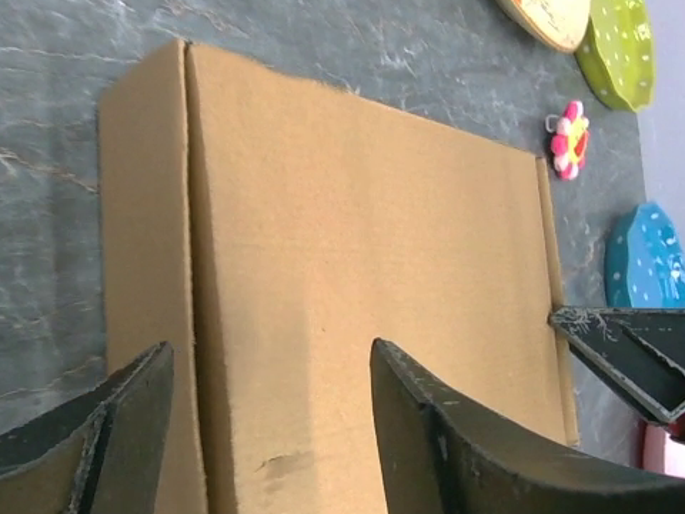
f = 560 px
Q1. Holding the flower toy still, which way must the gripper be shifted, right or left as the camera sees it, to end up at the flower toy? Answer in JSON.
A1. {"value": "right"}

Q2. If you pull the flower toy toward the centre of the photo, on which side of it are you, right or left? Answer in JSON.
A2. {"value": "left"}

